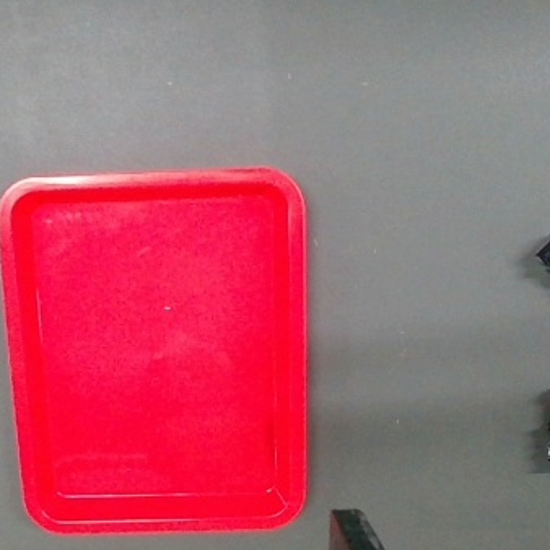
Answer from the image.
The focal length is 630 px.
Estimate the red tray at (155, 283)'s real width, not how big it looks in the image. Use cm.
27 cm
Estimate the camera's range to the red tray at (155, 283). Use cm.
58 cm
